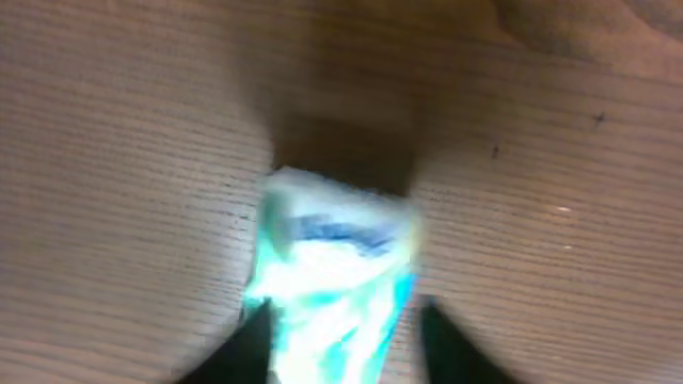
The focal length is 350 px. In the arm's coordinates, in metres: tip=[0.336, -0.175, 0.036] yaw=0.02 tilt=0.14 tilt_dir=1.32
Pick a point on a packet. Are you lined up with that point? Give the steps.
Packet: at (336, 278)
Going straight down, the gripper lands at: (339, 284)
Error right in the image ~ -0.001 m
Error up in the image ~ 0.002 m
Image right, in the arm's axes = (cos(yaw), sin(yaw)) = (cos(0.02), sin(0.02)) = (1.000, 0.020)
Image up, in the arm's axes = (-sin(yaw), cos(yaw)) = (-0.020, 1.000)
Move = error right * image right + error up * image up = -0.001 * (1.000, 0.020) + 0.002 * (-0.020, 1.000) = (-0.001, 0.002) m
Goal = tip + move = (0.336, -0.175) + (-0.001, 0.002) = (0.335, -0.173) m
Length of the move = sqrt((-0.001)**2 + 0.002**2) = 0.002 m
Lined up (within 0.02 m)? 0.002 < 0.02, so yes
